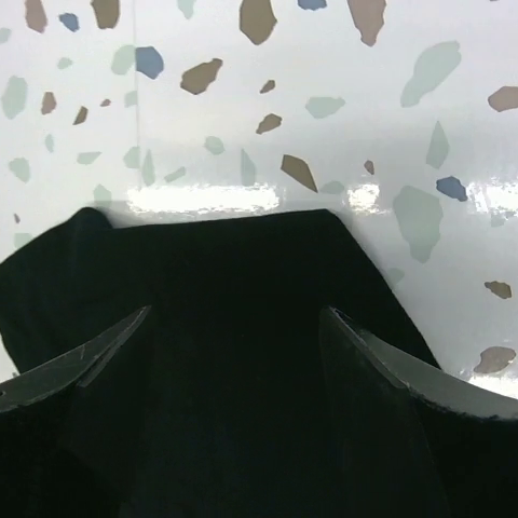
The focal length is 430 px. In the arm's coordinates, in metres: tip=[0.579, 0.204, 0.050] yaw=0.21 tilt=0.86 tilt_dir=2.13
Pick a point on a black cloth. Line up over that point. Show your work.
Black cloth: at (235, 442)
Going straight down, the gripper lands at: (259, 305)
Error right in the picture ≈ -0.012 m
Error up in the picture ≈ -0.062 m
Picture right, in the arm's axes = (cos(yaw), sin(yaw)) = (cos(0.21), sin(0.21)) = (0.978, 0.208)
Picture up, in the arm's axes = (-sin(yaw), cos(yaw)) = (-0.208, 0.978)
Move = error right × picture right + error up × picture up = -0.012 × (0.978, 0.208) + (-0.062) × (-0.208, 0.978) = (0.001, -0.063) m
Goal = tip + move = (0.579, 0.204) + (0.001, -0.063) = (0.580, 0.141) m
Length of the move = √(0.001² + (-0.063)²) = 0.063 m
Lined up to begin with (within 0.02 m)? 0.063 ≥ 0.02, so no
